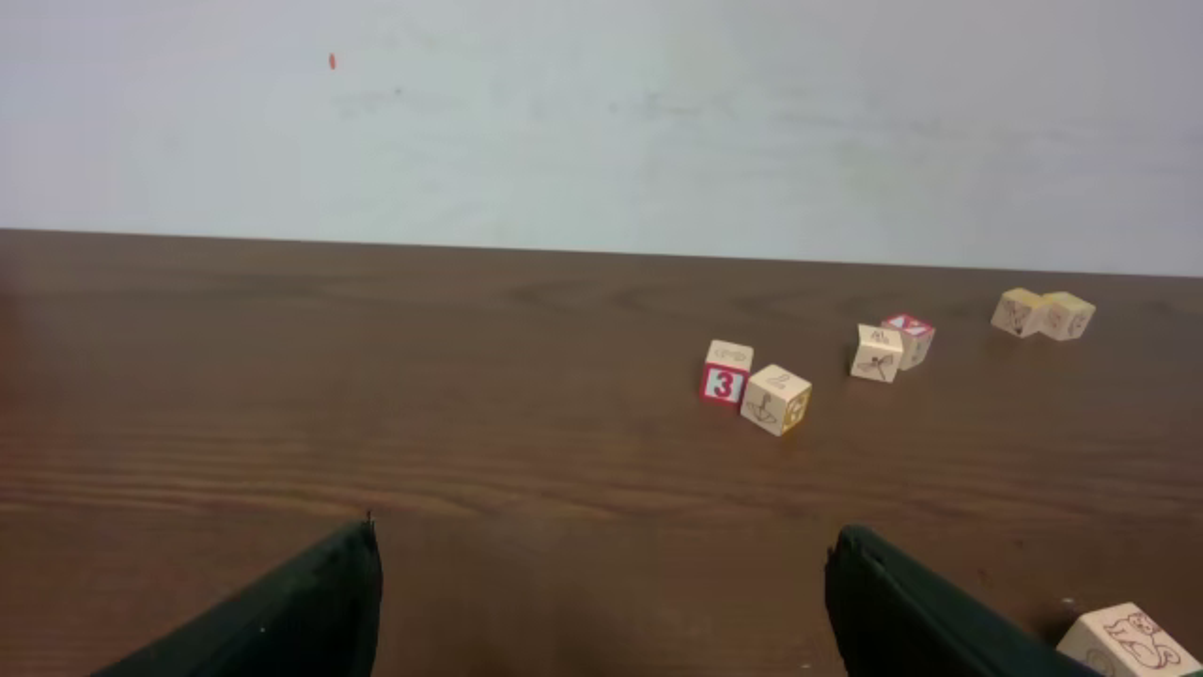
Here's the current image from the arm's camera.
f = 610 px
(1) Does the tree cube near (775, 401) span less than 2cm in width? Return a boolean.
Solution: false
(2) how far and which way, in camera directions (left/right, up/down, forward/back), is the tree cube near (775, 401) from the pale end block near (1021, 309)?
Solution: left by 24.6cm, down by 6.4cm, back by 13.2cm
